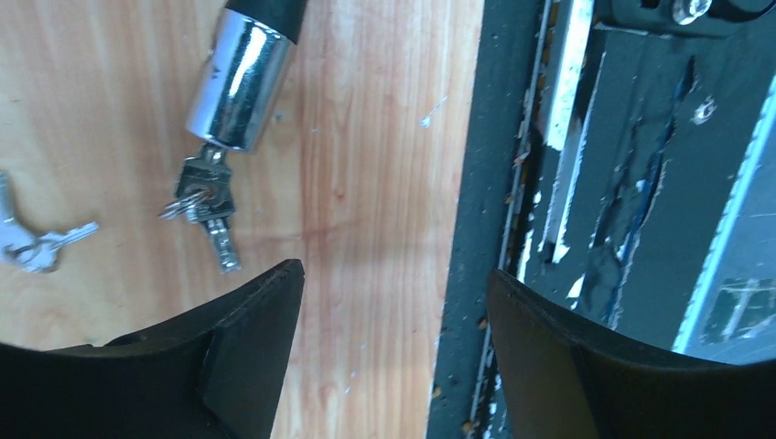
1. How far must the arm move sideways so the gripper is aligned with the small key @ (49, 242) in cm? Roughly is fine. Format: JSON Use signs: + is right.
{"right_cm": -13}
